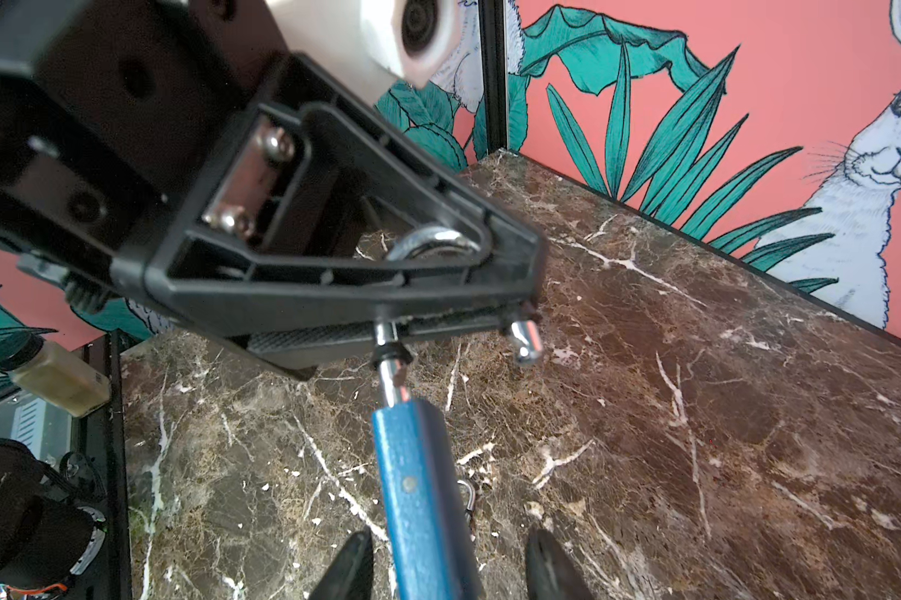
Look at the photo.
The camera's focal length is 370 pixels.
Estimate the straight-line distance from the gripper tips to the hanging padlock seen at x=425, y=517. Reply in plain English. Roughly 30 mm.
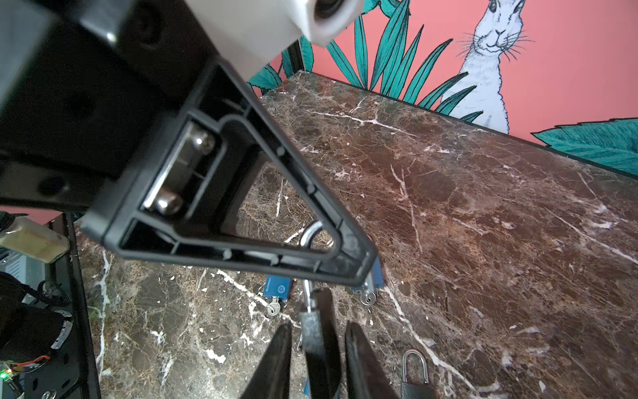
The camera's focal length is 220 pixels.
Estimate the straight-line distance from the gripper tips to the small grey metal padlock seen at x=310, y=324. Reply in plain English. Roughly 12 mm.
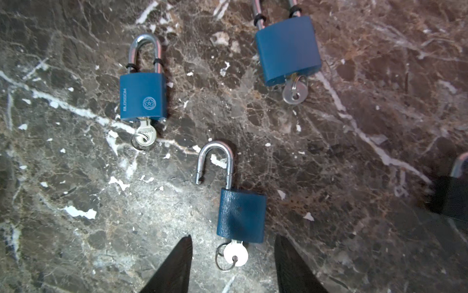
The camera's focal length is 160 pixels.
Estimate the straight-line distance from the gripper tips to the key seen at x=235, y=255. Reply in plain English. Roughly 48 mm.
